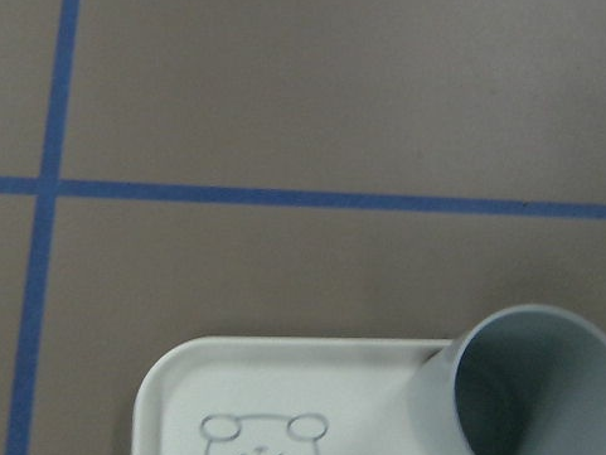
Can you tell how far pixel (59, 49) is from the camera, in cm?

The range from the camera to pixel (59, 49) is 33.2 cm.

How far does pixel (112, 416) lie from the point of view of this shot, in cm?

The depth of pixel (112, 416) is 27.2 cm.

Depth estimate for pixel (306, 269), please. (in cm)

The z-distance from the camera to pixel (306, 269) is 31.1 cm.

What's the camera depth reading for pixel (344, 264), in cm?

The distance from the camera to pixel (344, 264) comes out to 31.5 cm.

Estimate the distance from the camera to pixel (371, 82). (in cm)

The camera sees pixel (371, 82) at a depth of 35.8 cm.

